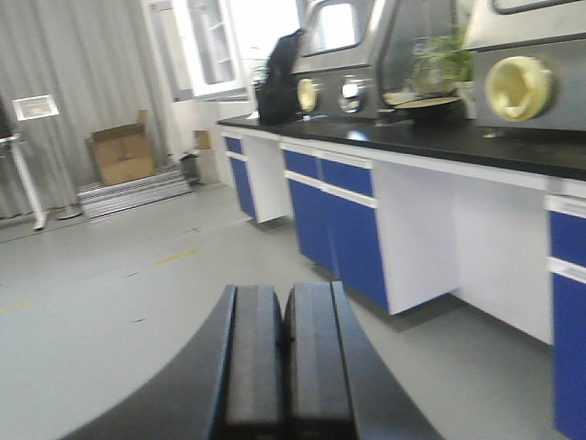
Could you check if the surface at column 284, row 149 is closer to the camera than 1 meter? Yes or no? No
Could you check if the surface at column 452, row 167 is closer to the camera than 0.5 meters? Yes or no? No
Could you check if the surface at column 138, row 335 is closer to the camera than 5 meters? Yes or no? Yes
Could you check if the surface at column 188, row 212 is closer to the camera than 7 meters? Yes or no? Yes
Could you check if the surface at column 66, row 324 is closer to the camera than 3.7 meters? Yes or no? Yes
Could you check if the surface at column 397, row 394 is closer to the camera than 0.18 meters? Yes or no? Yes
